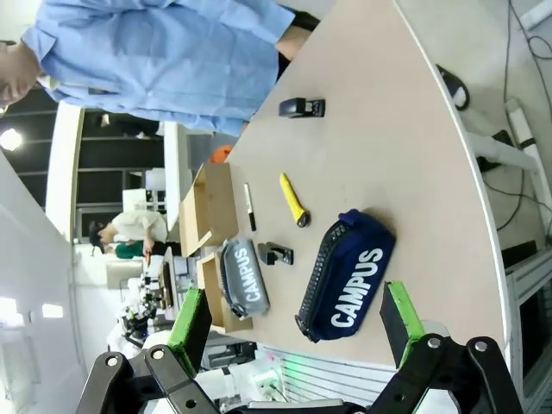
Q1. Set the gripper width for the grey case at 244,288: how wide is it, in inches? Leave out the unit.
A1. 4.0

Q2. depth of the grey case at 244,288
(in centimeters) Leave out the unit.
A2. 79.4

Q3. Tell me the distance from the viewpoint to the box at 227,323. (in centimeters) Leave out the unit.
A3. 86.1

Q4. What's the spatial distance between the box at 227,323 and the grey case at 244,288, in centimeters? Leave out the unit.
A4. 15.0

